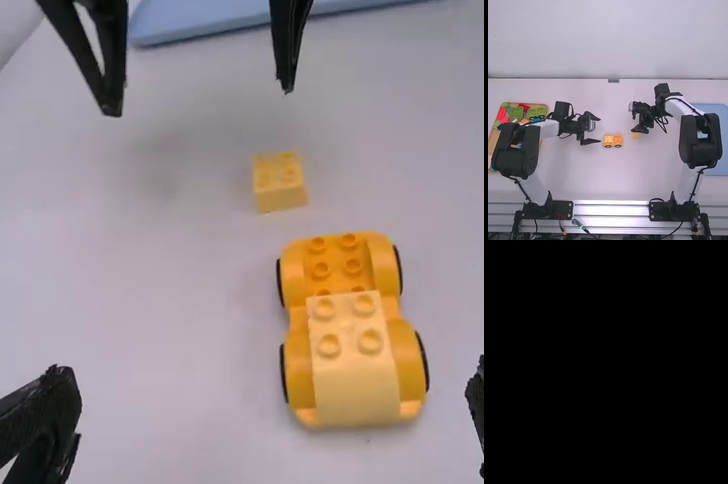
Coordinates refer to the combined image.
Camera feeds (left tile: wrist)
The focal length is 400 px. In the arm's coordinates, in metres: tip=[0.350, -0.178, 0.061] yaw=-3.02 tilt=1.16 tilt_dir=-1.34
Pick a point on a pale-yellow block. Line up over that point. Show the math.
Pale-yellow block: at (354, 368)
Spot straight below the gripper: (324, 464)
Error right in the image ~ 0.019 m
Error up in the image ~ 0.026 m
Image right, in the arm's axes = (cos(yaw), sin(yaw)) = (cos(-3.02), sin(-3.02)) = (-0.993, -0.121)
Image up, in the arm's axes = (-sin(yaw), cos(yaw)) = (0.121, -0.993)
Move = error right * image right + error up * image up = 0.019 * (-0.993, -0.121) + 0.026 * (0.121, -0.993) = (-0.016, -0.028) m
New position = tip + move = (0.350, -0.178) + (-0.016, -0.028) = (0.334, -0.206) m
Distance to move = sqrt((-0.016)**2 + (-0.028)**2) = 0.032 m
Lined up before the move (within 0.02 m)? 0.032 >= 0.02, so no
